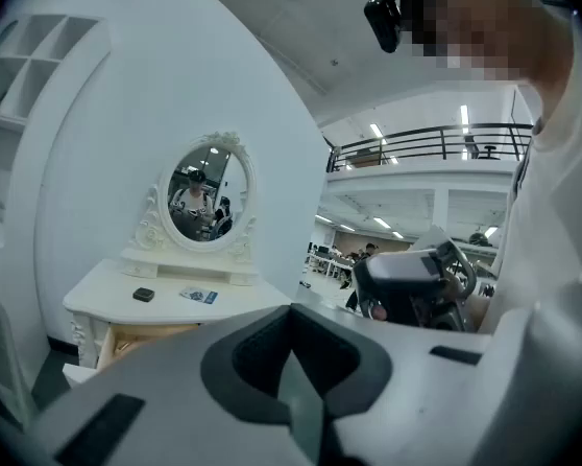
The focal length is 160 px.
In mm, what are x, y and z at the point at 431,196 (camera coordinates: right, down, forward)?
(2528, -625, 2259)

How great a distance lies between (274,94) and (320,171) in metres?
0.745

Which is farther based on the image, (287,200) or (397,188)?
(397,188)

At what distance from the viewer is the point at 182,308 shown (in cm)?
45.8

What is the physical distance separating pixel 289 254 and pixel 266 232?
0.983ft

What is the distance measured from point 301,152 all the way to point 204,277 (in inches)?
44.26

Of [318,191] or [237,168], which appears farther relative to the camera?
[318,191]

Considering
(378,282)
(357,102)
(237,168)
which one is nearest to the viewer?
(378,282)

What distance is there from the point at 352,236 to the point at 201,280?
537.1 cm

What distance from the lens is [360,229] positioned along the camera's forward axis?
4.983m

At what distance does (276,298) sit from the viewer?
81.8 cm

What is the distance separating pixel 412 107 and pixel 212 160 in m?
3.530

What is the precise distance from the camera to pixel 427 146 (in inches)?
90.55

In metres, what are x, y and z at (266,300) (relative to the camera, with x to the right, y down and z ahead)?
(-0.122, 0.340, 0.757)

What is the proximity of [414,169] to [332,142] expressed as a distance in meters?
2.170

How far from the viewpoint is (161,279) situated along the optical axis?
0.569 metres

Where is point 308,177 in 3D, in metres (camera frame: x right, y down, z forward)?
(0.145, -0.468, 1.269)

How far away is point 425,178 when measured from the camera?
6.541 feet

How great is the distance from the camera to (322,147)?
4.377 ft

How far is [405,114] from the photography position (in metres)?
2.217

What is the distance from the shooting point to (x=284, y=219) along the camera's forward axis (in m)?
1.172

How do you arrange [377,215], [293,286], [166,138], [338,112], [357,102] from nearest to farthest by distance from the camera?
[166,138], [293,286], [357,102], [338,112], [377,215]

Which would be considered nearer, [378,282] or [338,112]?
[378,282]
